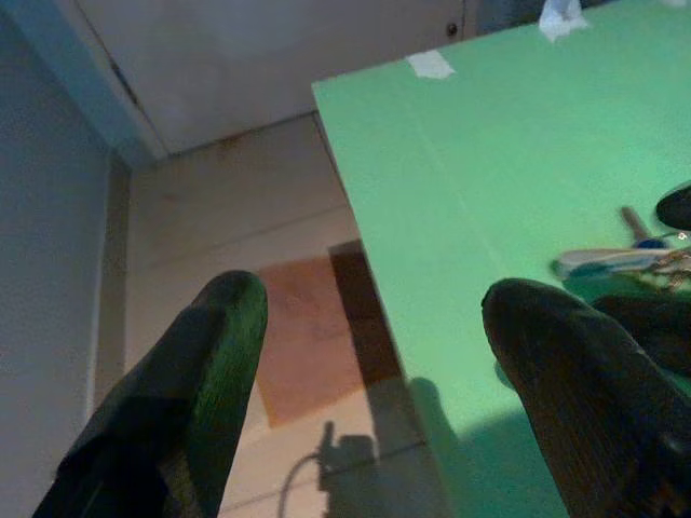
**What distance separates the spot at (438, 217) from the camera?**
353 mm

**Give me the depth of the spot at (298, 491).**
761 mm

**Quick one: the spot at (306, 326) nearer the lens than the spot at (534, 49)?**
no

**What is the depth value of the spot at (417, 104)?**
443 mm

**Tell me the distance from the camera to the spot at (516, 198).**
354 mm

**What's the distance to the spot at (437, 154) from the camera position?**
396 mm

